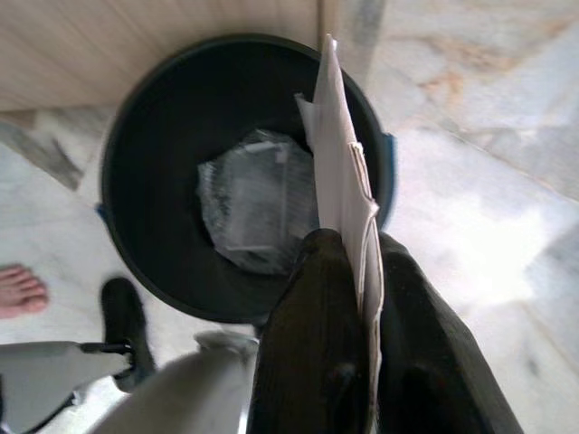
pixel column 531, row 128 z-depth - 622 millimeters.
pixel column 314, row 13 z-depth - 346 millimeters.
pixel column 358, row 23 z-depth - 645 millimeters.
